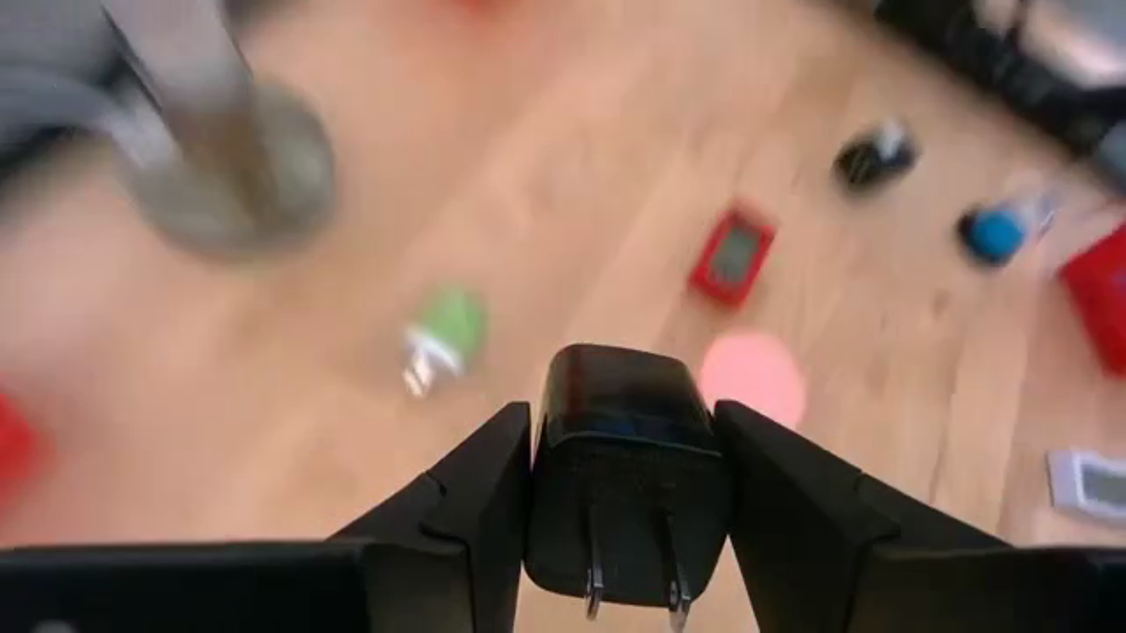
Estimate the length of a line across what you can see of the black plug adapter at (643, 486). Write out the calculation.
True size ≈ 3.1 cm
Opposite edges: (532, 475), (731, 495)
Size in the image = √((731 - 532)² + (495 - 475)²) = 200 px
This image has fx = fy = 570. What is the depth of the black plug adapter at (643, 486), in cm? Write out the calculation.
Distance = focal length · true size / size in the image = 570 · 3.1 / 200 = 8.8 cm
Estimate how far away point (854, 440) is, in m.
0.33
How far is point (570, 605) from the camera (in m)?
0.26
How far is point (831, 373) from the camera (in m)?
0.34
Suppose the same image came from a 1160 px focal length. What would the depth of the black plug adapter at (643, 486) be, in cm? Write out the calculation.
Distance = focal length · true size / size in the image = 1160 · 3.1 / 200 = 18.0 cm
